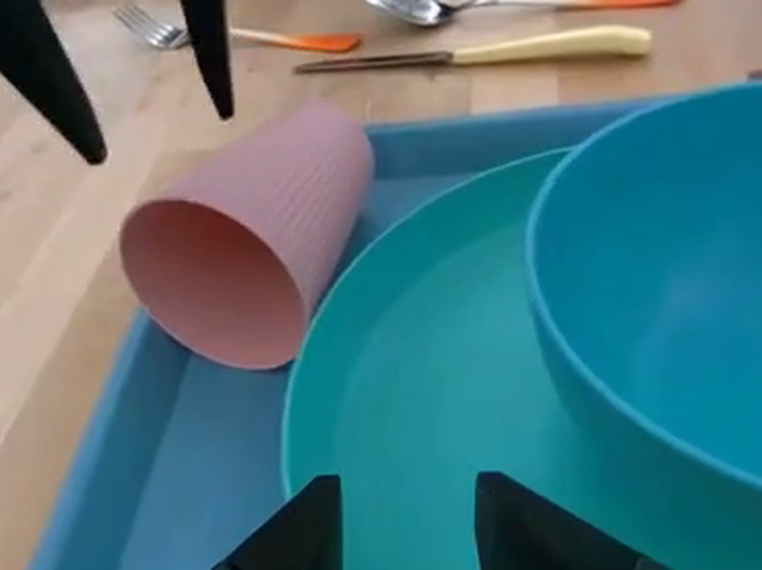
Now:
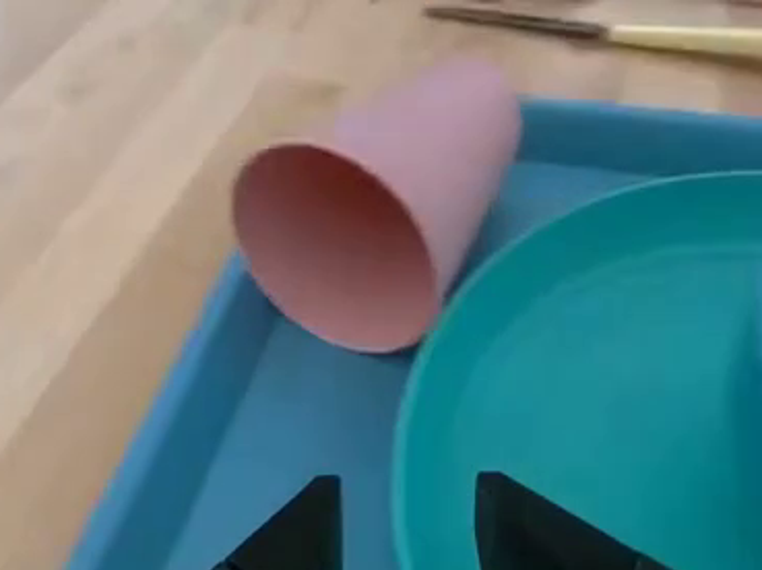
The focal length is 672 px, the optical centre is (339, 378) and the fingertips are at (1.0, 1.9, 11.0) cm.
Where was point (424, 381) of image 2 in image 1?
[294, 380]
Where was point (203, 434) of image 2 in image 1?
[129, 465]
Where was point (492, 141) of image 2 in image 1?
[340, 169]
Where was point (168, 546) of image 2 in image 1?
out of view
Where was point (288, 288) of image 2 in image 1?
[184, 325]
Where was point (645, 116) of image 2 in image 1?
[480, 121]
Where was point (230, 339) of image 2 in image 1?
[144, 379]
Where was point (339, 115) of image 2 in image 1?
[203, 171]
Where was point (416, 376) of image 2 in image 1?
[285, 377]
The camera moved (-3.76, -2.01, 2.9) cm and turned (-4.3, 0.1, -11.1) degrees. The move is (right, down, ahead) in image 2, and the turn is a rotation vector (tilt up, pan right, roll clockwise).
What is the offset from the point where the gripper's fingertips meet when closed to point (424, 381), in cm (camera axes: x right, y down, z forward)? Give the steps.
In image 1: (294, 380)
Lens distortion: small
With the camera's turn undone = (294, 380) rotated by (4.3, -0.1, 11.1) degrees = (298, 321)
Disparity in x = 298 - 424 = -126 px
Pixels from centre = 298 - 339 = -41 px
Depth = (focal length * move right - pixels from centre * move ahead) / disparity = (672 * (-3.76) - (-41) * 2.9) / (-126) = (-2526.72 - (-118.9)) / (-126) = -2407.82 / (-126) = 19.1 cm
Right of the camera = (x - centre x) * depth / focal length = (424 - 339) * 19.1 / 672 = 2.4 cm
Down from the camera = (y - centre y) * depth / focal length = (381 - 378) * 19.1 / 672 = 0.1 cm
Offset = (right, down, depth) - fingertips = (2.4, 0.1, 19.1) - (1.0, 1.9, 11.0) = (1.4, -1.8, 8.1) cm
Between the fingers? no
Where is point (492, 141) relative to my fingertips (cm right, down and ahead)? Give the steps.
In image 1: (340, 169)
Lens distortion: small
With the camera's turn undone = (340, 169) rotated by (4.3, -0.1, 11.1) degrees = (385, 117)
Disparity in x = 385 - 492 = -107 px
Pixels from centre = 385 - 339 = 46 px
Depth = (focal length * move right - pixels from centre * move ahead) / disparity = (672 * (-3.76) - 46 * 2.9) / (-107) = (-2526.72 - 133.4) / (-107) = -2660.12 / (-107) = 24.9 cm
Right of the camera = (x - centre x) * depth / focal length = (492 - 339) * 24.9 / 672 = 5.7 cm
Down from the camera = (y - centre y) * depth / focal length = (141 - 378) * 24.9 / 672 = -8.8 cm
Offset = (right, down, depth) - fingertips = (5.7, -8.8, 24.9) - (1.0, 1.9, 11.0) = (4.7, -10.7, 13.9) cm
Between the fingers? no
